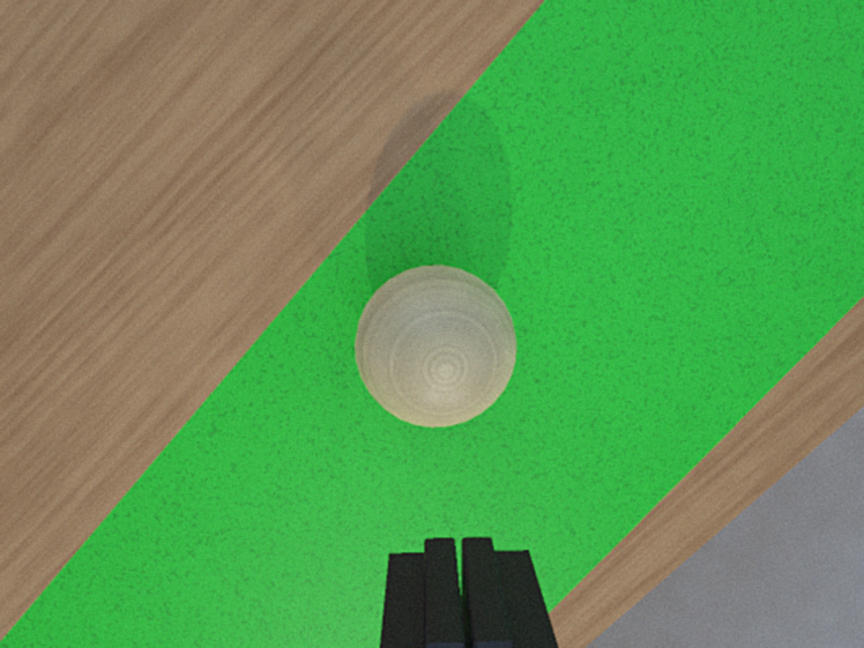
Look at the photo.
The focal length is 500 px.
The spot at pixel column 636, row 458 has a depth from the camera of 27.0 centimetres.
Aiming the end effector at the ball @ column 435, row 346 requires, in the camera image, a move up.
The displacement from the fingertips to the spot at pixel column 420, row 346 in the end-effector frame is 0.7 centimetres left, 1.4 centimetres up and 9.8 centimetres forward.
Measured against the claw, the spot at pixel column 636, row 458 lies right.
